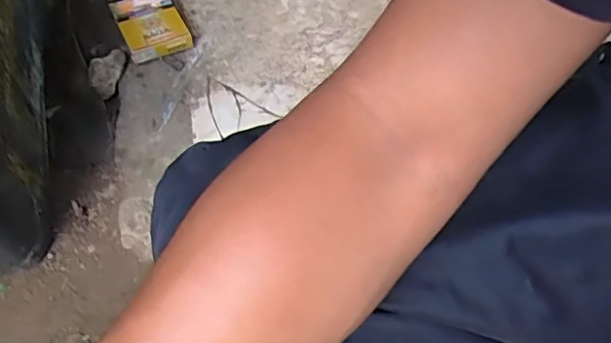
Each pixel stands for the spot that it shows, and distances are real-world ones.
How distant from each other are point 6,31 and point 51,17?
0.422ft

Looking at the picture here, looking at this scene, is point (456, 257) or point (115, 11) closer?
point (456, 257)

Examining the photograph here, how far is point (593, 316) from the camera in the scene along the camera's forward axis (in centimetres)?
33.8

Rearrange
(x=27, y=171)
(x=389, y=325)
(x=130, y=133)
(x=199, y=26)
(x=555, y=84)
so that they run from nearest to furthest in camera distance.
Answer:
(x=555, y=84) → (x=389, y=325) → (x=27, y=171) → (x=130, y=133) → (x=199, y=26)

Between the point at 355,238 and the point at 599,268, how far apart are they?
6.62 inches

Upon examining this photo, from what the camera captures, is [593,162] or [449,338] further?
[593,162]

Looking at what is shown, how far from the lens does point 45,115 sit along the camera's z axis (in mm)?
601

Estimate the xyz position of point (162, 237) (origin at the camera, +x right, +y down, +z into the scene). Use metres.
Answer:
(-0.079, 0.036, 0.318)

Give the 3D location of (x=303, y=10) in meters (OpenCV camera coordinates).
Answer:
(-0.003, -0.183, 0.673)

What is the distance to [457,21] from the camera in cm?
22.4

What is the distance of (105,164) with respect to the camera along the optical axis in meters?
0.569

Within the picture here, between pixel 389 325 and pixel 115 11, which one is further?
pixel 115 11

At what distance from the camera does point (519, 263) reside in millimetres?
323

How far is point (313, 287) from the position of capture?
24.4 cm

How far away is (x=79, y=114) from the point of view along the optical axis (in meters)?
0.594

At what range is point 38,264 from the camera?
522 millimetres

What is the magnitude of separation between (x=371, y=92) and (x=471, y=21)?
0.045 m

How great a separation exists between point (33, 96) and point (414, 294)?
0.438 meters

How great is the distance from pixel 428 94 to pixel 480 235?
0.115m

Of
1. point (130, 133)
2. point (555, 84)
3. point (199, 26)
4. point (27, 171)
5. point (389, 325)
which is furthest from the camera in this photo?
point (199, 26)

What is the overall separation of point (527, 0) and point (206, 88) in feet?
1.448

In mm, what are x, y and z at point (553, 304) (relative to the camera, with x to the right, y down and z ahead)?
(133, 72, 329)

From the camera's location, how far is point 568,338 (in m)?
0.333
